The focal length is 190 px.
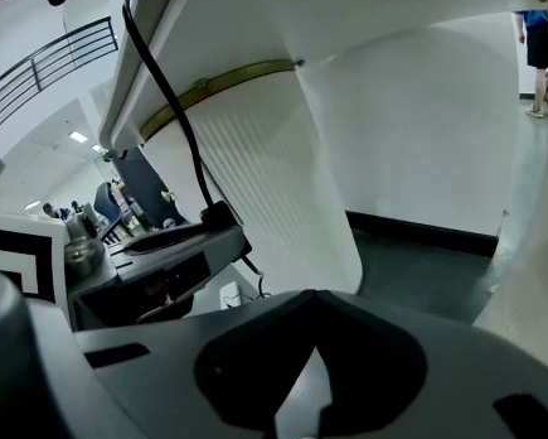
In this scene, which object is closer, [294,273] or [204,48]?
[204,48]

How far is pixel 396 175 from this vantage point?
21.90 inches

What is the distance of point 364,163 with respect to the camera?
622 millimetres

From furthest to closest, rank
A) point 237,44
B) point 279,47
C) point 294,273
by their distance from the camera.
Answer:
point 294,273 → point 279,47 → point 237,44

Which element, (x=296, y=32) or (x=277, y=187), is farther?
(x=277, y=187)

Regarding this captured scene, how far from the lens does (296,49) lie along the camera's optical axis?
25.9 centimetres

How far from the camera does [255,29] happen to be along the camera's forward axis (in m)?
0.138

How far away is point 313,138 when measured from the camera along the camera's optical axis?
382mm

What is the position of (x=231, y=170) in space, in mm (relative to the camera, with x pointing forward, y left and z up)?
(326, 75, 82)

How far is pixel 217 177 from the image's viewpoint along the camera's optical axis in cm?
32.9

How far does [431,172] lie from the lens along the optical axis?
45.0 centimetres

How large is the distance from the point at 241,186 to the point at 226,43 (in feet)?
0.735

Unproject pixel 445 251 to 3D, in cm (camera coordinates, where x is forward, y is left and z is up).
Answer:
(55.0, -64.3, -14.3)

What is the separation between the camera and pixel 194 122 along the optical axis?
280 mm

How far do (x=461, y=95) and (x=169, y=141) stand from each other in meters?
0.643

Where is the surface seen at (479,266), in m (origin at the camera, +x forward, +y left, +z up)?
(0.433, -0.706, -0.194)

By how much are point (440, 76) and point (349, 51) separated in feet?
0.853

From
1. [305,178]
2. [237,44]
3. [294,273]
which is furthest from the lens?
[294,273]

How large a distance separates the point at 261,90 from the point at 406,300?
0.727m

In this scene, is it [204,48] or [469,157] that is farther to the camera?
[469,157]

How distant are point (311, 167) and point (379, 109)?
1.040 feet

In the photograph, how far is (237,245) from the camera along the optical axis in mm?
160

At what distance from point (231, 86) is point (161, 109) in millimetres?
123
